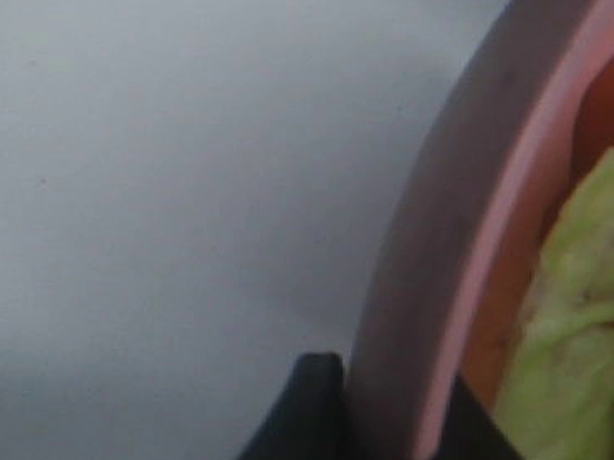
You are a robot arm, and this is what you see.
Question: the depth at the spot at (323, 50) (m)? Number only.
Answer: 0.264

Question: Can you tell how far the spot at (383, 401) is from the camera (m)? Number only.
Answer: 0.091

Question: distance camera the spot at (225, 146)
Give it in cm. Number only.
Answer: 25.3

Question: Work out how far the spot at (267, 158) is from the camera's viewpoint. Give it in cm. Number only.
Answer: 26.2

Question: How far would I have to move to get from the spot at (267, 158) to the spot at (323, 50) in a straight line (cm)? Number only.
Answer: 3.9

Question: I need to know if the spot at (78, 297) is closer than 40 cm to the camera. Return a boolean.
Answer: True

